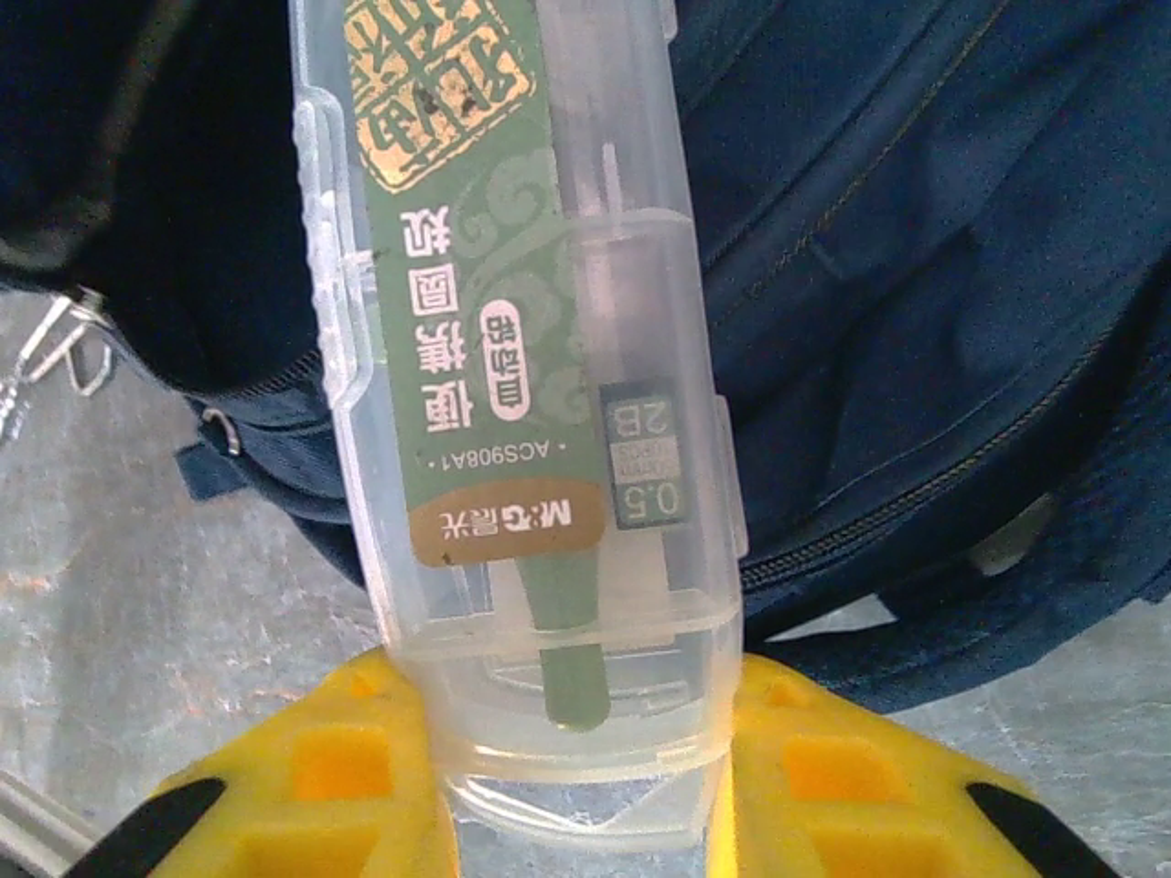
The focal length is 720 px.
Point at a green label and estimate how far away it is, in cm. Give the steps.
Pixel: (478, 300)
Opposite edges: (378, 287), (569, 261)
Size in the image = √((569 − 378)² + (287 − 261)²) = 193 px
True size ≈ 2.1 cm
Depth = focal length × true size / size in the image = 720 × 2.1 / 193 = 7.8 cm
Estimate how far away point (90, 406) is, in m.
0.411
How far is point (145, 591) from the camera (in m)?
0.376
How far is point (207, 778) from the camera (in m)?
0.064
